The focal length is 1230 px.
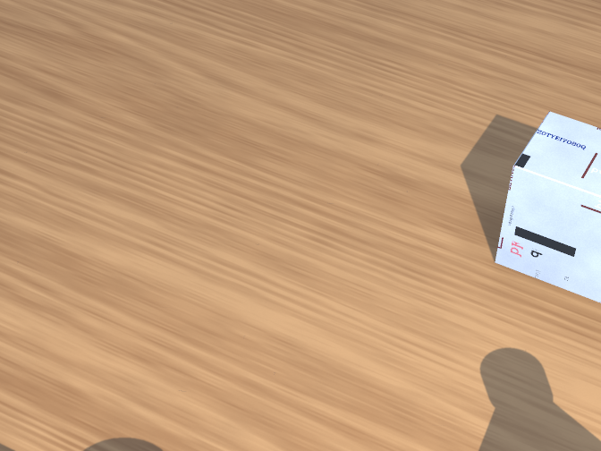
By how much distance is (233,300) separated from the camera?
2.426ft

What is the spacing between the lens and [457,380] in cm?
69.7

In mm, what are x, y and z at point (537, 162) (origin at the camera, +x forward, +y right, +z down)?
(715, 138, -37)

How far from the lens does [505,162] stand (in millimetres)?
840

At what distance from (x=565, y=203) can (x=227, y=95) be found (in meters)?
0.284

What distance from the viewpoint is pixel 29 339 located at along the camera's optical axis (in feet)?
2.339

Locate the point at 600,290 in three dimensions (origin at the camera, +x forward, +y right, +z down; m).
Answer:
(0.737, 0.181, 0.039)

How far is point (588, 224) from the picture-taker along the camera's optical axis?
71.1cm

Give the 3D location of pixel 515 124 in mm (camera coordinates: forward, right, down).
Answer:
(871, 153, -72)

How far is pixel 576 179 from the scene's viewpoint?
70.5 cm

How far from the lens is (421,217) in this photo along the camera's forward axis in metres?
0.797

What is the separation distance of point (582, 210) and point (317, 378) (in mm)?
181

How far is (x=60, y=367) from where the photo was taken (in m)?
0.698

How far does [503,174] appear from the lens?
0.830 metres
